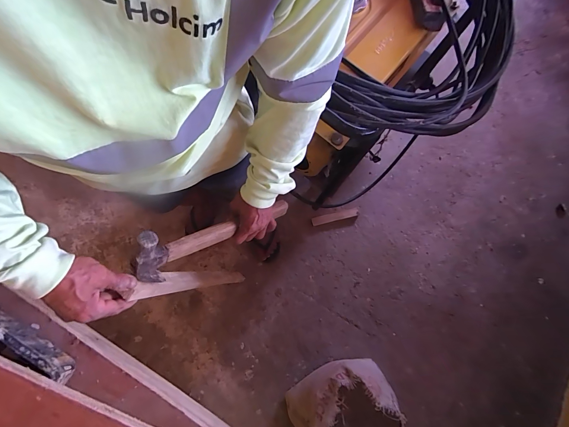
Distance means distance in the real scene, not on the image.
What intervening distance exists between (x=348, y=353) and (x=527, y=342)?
2.284ft

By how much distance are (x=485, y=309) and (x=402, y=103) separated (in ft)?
3.270

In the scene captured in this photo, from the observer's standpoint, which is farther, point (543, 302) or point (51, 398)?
point (543, 302)

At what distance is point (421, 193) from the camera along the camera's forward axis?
1.292 meters

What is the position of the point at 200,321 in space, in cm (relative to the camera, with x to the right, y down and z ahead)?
(-33.3, 42.8, 110.8)

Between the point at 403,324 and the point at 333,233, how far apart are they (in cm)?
46.2

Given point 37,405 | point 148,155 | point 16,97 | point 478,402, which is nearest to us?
point 16,97

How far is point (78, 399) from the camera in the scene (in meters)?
0.333

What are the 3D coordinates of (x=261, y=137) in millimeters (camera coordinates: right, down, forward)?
(-36, -118, 438)

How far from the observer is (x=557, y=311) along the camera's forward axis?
112.7 cm

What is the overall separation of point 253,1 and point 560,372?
1524 millimetres

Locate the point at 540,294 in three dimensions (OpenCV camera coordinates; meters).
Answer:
(1.055, 0.336, 1.165)

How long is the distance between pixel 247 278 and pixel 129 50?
1.031m

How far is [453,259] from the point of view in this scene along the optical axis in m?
1.223

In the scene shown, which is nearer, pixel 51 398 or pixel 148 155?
pixel 148 155

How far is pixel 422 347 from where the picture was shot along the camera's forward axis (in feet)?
3.641

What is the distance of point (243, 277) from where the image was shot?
113.0 cm

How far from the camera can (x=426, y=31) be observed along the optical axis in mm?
719

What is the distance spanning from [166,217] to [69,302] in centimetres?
89.8

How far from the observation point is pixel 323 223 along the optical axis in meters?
1.229

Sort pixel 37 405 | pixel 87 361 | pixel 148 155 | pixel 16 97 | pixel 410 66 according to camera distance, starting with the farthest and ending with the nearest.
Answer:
pixel 410 66 → pixel 87 361 → pixel 37 405 → pixel 148 155 → pixel 16 97

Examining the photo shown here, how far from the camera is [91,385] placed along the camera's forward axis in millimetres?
409

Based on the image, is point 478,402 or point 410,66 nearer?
point 410,66
